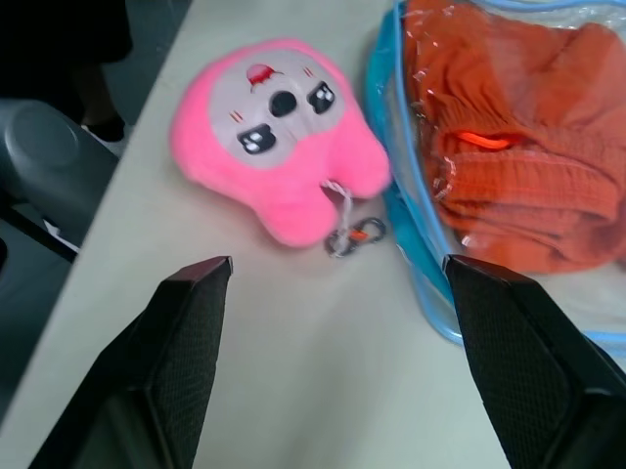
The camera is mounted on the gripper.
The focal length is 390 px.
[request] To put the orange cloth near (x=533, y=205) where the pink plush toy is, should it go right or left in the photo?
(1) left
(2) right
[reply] 1
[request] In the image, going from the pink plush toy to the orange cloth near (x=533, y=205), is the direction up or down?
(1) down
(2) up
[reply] 1
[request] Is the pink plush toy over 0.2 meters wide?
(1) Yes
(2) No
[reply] 2
